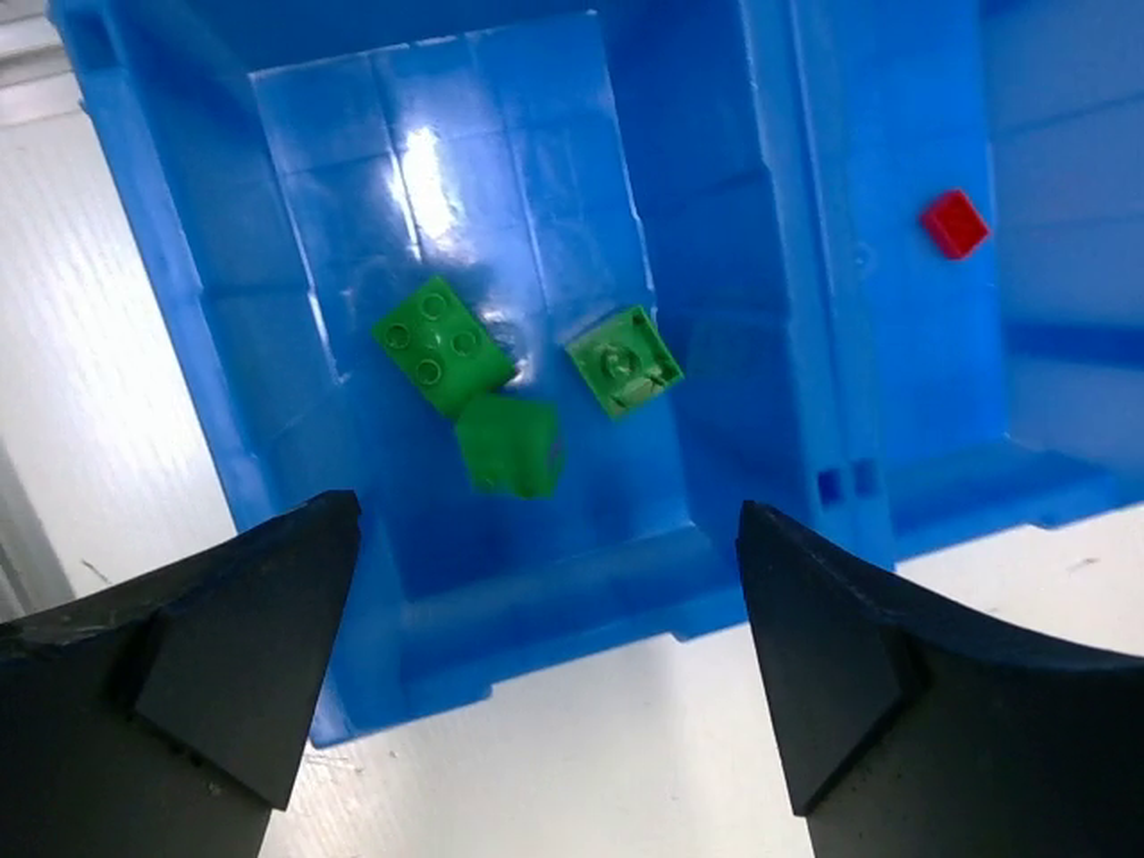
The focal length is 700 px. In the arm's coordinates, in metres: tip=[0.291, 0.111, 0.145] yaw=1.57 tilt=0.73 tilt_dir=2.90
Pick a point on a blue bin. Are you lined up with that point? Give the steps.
Blue bin: at (841, 358)
Going straight down, the gripper lands at: (495, 434)
Gap right in the picture ~ 0.079 m
Gap up in the picture ~ 0.031 m
Picture right, in the arm's axes = (cos(yaw), sin(yaw)) = (cos(1.57), sin(1.57)) = (0.001, 1.000)
Picture up, in the arm's axes = (-sin(yaw), cos(yaw)) = (-1.000, 0.001)
Move = gap right * picture right + gap up * picture up = 0.079 * (0.001, 1.000) + 0.031 * (-1.000, 0.001) = (-0.031, 0.079) m
New position = tip + move = (0.291, 0.111) + (-0.031, 0.079) = (0.260, 0.190) m
Distance to move = sqrt((-0.031)**2 + 0.079**2) = 0.085 m
Lined up (within 0.02 m)? 0.085 >= 0.02, so no
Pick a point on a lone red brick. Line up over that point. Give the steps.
Lone red brick: at (955, 224)
Going straight down, the gripper lands at: (495, 434)
Gap right in the picture ~ 0.191 m
Gap up in the picture ~ 0.078 m
Picture right, in the arm's axes = (cos(yaw), sin(yaw)) = (cos(1.57), sin(1.57)) = (0.001, 1.000)
Picture up, in the arm's axes = (-sin(yaw), cos(yaw)) = (-1.000, 0.001)
Move = gap right * picture right + gap up * picture up = 0.191 * (0.001, 1.000) + 0.078 * (-1.000, 0.001) = (-0.078, 0.191) m
New position = tip + move = (0.291, 0.111) + (-0.078, 0.191) = (0.213, 0.302) m
Distance to move = sqrt((-0.078)**2 + 0.191**2) = 0.206 m
Lined up before the move (within 0.02 m)? 0.206 >= 0.02, so no
